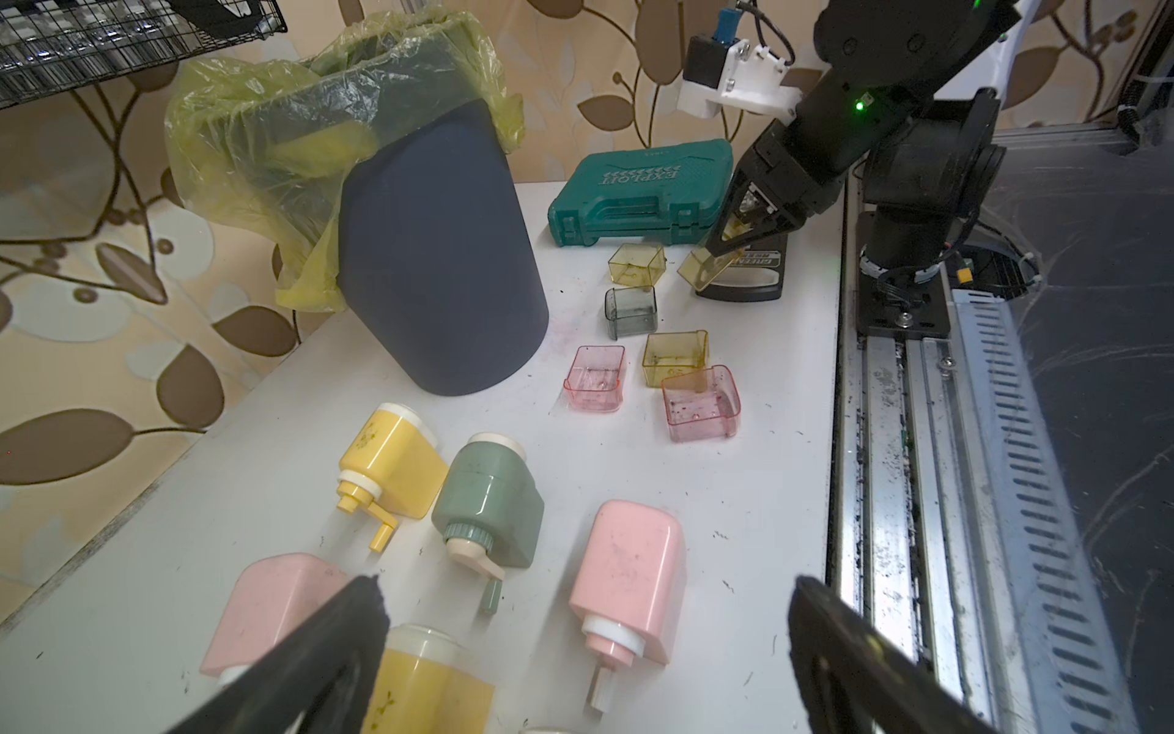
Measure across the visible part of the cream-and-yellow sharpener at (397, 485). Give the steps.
Real span ≈ 8.9 cm
Edge pixels: (357, 436), (423, 516)
Span in pixels = √((423 − 357)² + (516 − 436)²) = 104 px
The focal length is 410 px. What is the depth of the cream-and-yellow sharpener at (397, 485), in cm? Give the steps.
Distance from the camera = focal length × real span ÷ span in pixels = 410 × 8.9 ÷ 104 = 35.1 cm
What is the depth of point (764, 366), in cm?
39.5
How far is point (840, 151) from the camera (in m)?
0.280
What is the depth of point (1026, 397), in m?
0.314
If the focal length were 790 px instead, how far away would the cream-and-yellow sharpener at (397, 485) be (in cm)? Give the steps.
Distance from the camera = focal length × real span ÷ span in pixels = 790 × 8.9 ÷ 104 = 67.6 cm
